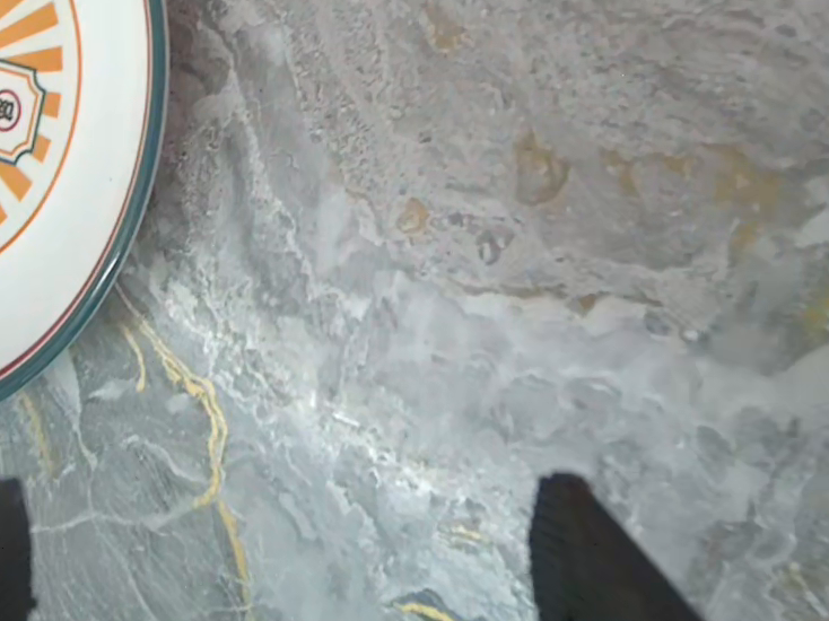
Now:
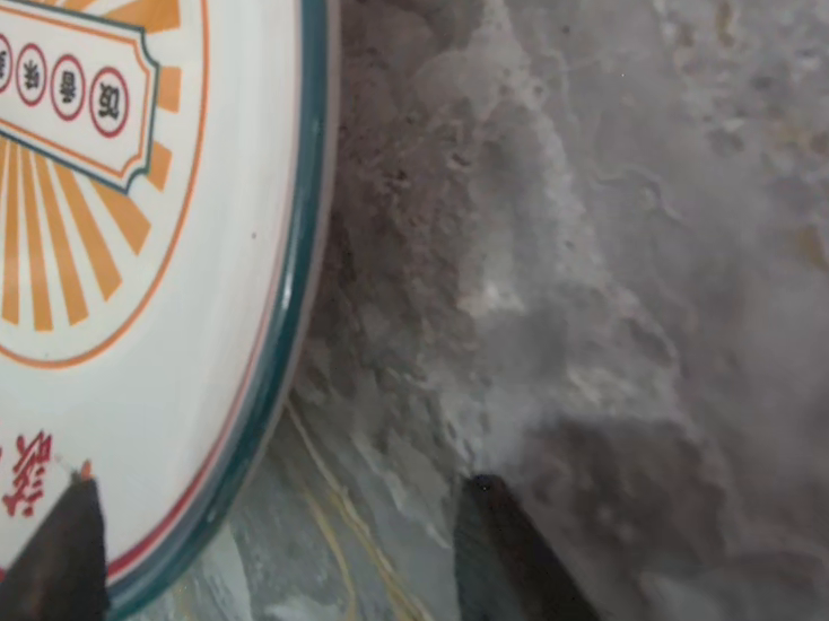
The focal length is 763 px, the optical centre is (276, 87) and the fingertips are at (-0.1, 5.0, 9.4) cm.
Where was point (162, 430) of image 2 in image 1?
[39, 294]
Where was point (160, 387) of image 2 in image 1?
[35, 279]
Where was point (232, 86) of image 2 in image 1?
[107, 108]
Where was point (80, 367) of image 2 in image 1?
out of view
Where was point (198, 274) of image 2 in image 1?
[72, 210]
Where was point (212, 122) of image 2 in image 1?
[82, 124]
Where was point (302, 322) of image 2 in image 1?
[136, 228]
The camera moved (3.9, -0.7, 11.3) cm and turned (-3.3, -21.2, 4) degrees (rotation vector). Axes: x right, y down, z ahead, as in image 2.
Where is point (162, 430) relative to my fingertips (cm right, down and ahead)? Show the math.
Match in image 1: (39, 294)
Lens distortion: small
Without the rotation = (39, 294) rotated by (3.3, 21.2, -4) degrees = (342, 245)
Disparity in y = 245 − 430 = -185 px
Pixels from centre = 245 − 87 = 158 px
Depth = (focal length × move down − pixels from centre × move ahead) / disparity = (763 × (-0.7) − 158 × 11.3) / (-185) = (-534.1 − 1785.4) / (-185) = -2319.5 / (-185) = 12.5 cm
Right of the camera ≈ -1.9 cm
Down from the camera ≈ 5.3 cm
From the fingertips = (right, down, depth) − fingertips = (-1.9, 5.3, 12.5) − (-0.1, 5.0, 9.4) = (-1.8, 0.3, 3.1) cm
Between the fingers? no
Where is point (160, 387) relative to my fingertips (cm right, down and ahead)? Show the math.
Match in image 1: (35, 279)
Lens distortion: small
Without the rotation = (35, 279) rotated by (3.3, 21.2, -4) degrees = (338, 231)
Disparity in x = 338 − 160 = 178 px
Pixels from centre = 338 − 276 = 62 px
Depth = (focal length × move right − pixels from centre × move ahead) / disparity = (763 × 3.9 − 62 × 11.3) / 178 = (2975.7 − 700.6) / 178 = 2275.1 / 178 = 12.8 cm
Right of the camera ≈ -1.9 cm
Down from the camera ≈ 4.7 cm
From the fingertips = (right, down, depth) − fingertips = (-1.9, 4.7, 12.8) − (-0.1, 5.0, 9.4) = (-1.8, -0.3, 3.4) cm
Between the fingers? no
